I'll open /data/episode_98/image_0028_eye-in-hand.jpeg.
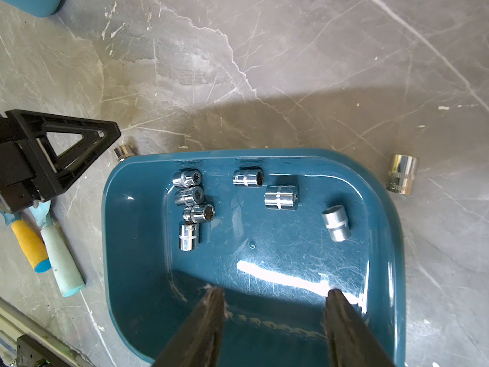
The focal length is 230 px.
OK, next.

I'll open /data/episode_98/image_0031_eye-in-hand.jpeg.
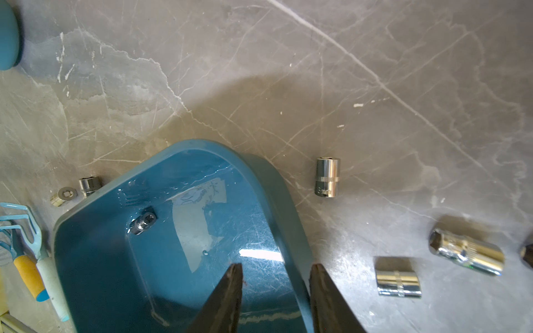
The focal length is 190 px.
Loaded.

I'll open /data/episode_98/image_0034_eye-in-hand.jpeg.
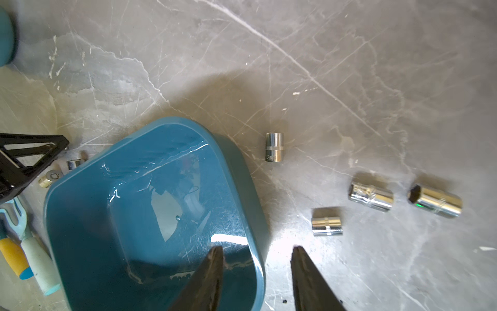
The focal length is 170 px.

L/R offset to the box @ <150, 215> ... 0.135m left
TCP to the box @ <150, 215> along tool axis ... 0.111m
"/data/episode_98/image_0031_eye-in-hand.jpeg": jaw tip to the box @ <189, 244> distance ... 0.138m
